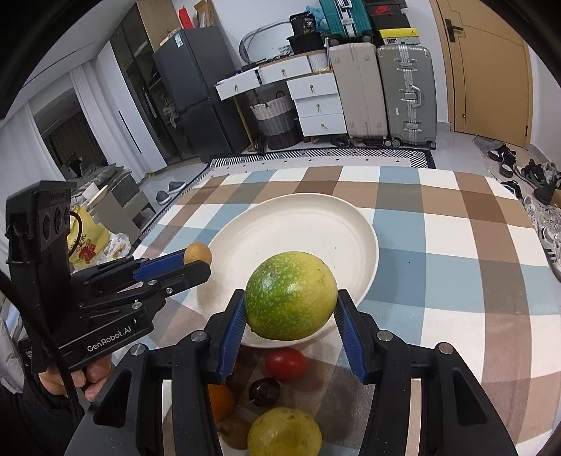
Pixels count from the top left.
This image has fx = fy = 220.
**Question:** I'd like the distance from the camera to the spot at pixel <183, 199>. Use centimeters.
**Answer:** 47.0 centimeters.

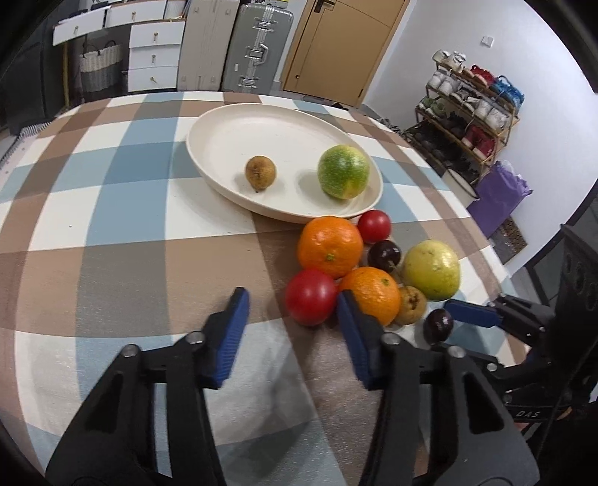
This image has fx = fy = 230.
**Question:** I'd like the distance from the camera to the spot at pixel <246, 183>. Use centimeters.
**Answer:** 19.3 centimeters.

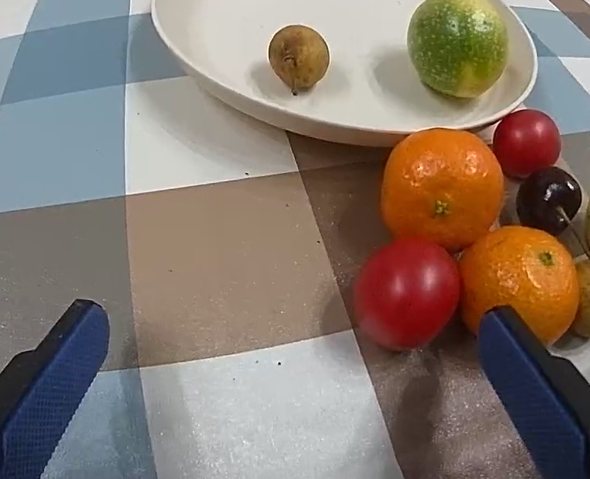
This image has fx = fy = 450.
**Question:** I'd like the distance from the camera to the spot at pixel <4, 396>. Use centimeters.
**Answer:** 6.9 centimeters.

